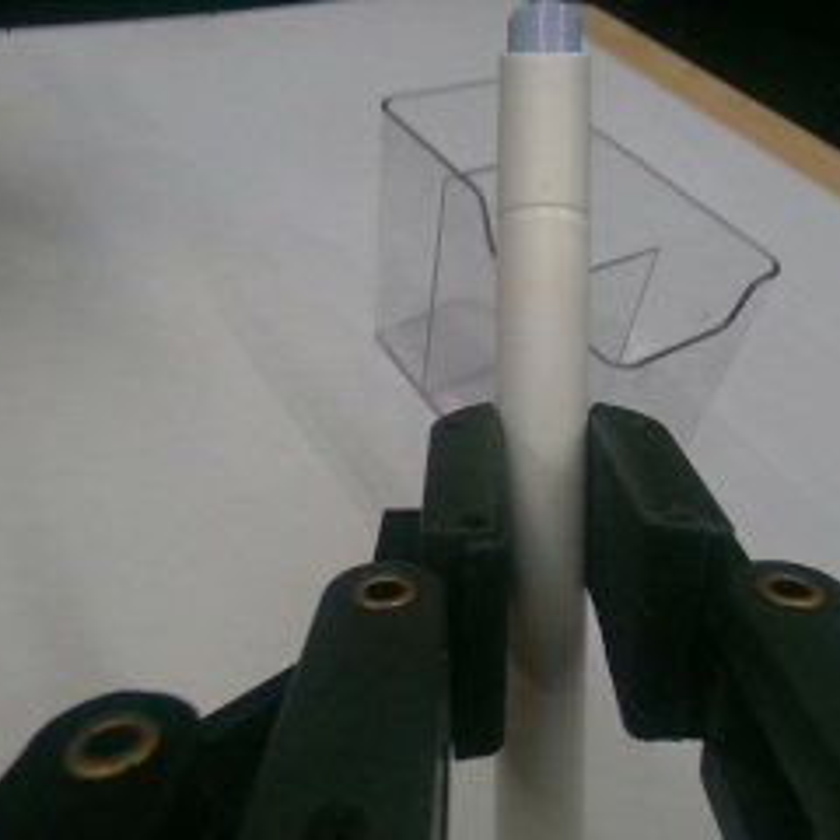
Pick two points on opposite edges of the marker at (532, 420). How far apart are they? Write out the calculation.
Physical span ≈ 1.0 cm
Edge pixels: (502, 420), (586, 420)
Apparent span = 586 − 502 = 84 px
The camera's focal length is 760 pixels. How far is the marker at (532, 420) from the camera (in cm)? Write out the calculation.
Distance from the camera = focal length × physical span ÷ apparent span = 760 × 1.0 ÷ 84 = 9.0 cm
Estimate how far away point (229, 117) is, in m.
0.441
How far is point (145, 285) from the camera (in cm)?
33.0
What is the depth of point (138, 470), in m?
0.262
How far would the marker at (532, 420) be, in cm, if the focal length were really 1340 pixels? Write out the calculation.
Distance from the camera = focal length × physical span ÷ apparent span = 1340 × 1.0 ÷ 84 = 16.0 cm
